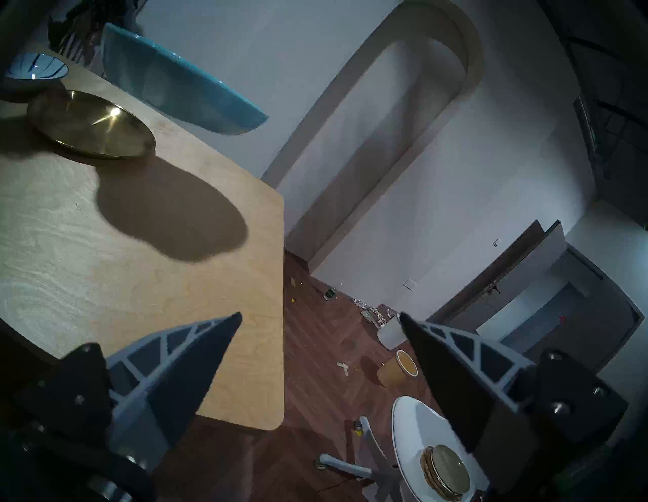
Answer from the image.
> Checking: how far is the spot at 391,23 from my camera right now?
The camera is 138 centimeters from the spot at 391,23.
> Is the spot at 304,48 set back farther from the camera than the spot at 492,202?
No.
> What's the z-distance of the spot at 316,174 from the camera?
About 190 centimeters from the camera.
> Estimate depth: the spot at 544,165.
About 221 centimeters.
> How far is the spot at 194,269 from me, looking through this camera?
28 centimeters.
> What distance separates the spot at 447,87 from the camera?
The spot at 447,87 sits about 166 centimeters away.
